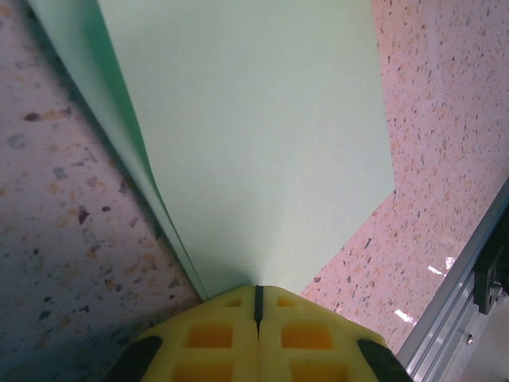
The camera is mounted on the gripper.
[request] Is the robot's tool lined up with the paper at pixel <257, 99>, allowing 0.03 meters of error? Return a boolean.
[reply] false
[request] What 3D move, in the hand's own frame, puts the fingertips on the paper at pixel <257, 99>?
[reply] left: 0.001 meters / up: 0.057 meters / forward: 0.015 meters
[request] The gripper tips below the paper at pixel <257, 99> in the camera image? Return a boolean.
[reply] true
